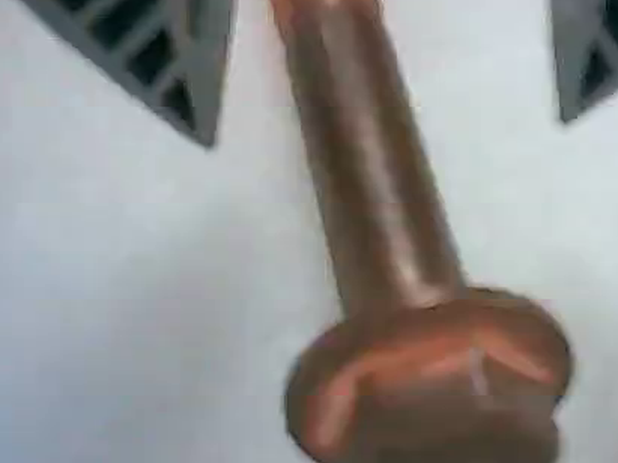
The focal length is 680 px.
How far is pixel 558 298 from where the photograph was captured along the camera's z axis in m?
0.147

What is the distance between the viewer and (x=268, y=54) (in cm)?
12.9

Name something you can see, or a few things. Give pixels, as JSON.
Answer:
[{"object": "bolt", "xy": [369, 176]}]

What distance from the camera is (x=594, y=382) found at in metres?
0.158

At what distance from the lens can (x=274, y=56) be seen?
0.129 m

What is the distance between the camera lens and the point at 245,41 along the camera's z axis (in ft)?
0.421
